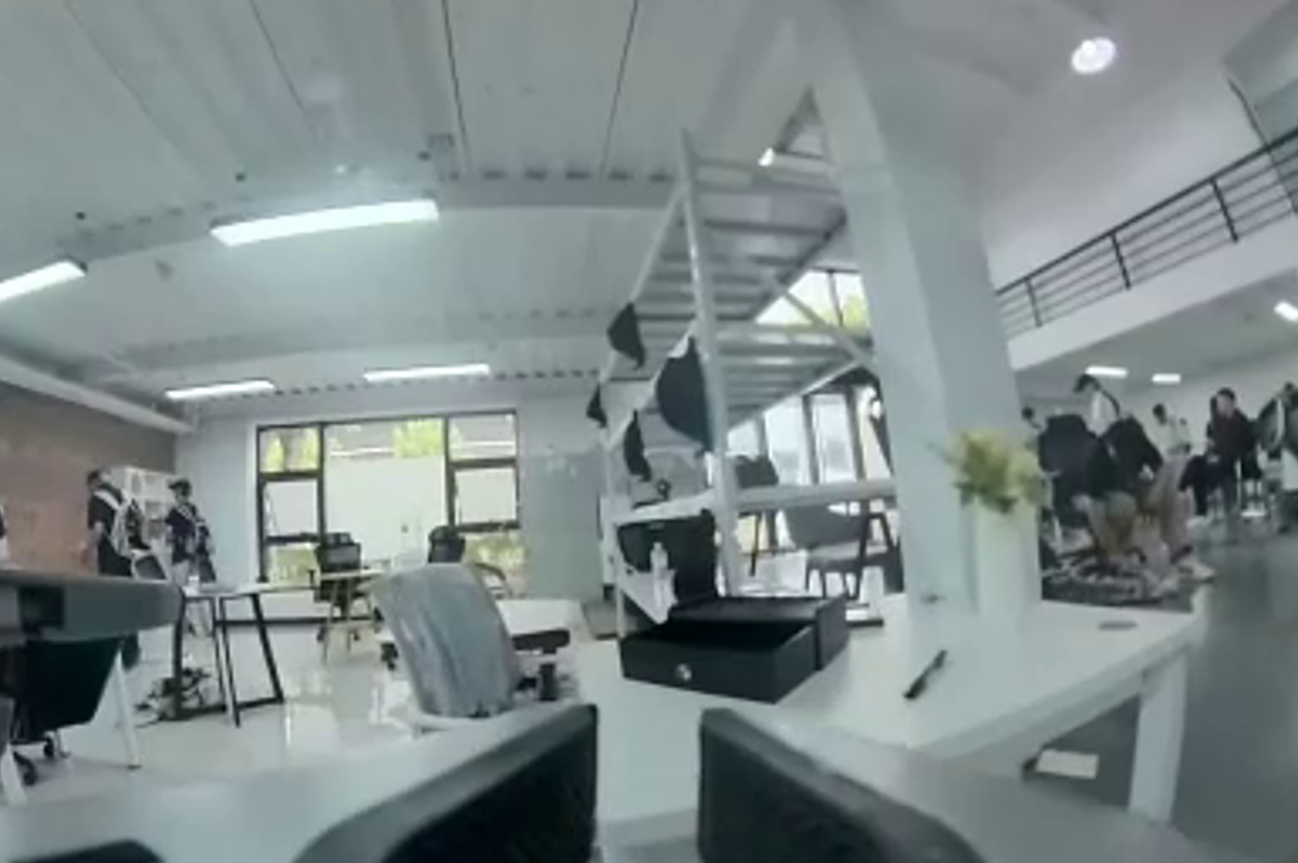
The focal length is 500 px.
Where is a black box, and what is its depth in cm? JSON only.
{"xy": [807, 632], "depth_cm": 60.8}
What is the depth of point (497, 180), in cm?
257.7
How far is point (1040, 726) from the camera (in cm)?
39.8
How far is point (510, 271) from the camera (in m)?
3.633
